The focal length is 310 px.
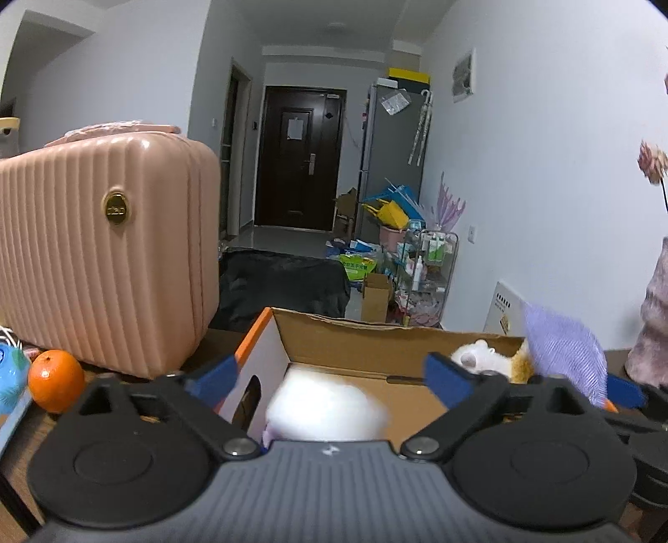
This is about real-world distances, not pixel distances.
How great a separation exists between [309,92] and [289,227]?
6.633 ft

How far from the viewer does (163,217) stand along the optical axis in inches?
8.29

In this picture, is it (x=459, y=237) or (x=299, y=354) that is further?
(x=459, y=237)

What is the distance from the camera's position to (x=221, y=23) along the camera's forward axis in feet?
6.57

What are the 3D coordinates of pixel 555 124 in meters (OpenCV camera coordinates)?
(0.814, -0.564, 0.821)

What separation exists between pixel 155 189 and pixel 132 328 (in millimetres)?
122

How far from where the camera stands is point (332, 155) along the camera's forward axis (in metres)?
4.19

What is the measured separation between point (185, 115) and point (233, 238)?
6.287ft

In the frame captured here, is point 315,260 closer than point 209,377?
No

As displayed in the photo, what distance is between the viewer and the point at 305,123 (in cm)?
402.7

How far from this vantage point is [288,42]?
3264mm

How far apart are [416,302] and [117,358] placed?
1.84 meters

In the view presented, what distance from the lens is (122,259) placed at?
0.21 metres

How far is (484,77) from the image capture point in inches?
53.01

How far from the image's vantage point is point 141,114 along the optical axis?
1.97m

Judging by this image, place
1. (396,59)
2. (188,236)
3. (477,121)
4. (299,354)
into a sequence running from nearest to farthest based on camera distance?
(188,236) < (299,354) < (477,121) < (396,59)

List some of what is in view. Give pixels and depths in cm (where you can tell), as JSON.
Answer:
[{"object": "box", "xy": [358, 329], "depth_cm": 31.0}, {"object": "white plush", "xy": [328, 411]}]

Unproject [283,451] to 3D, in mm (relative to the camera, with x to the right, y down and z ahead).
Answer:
(-10, 37, 59)
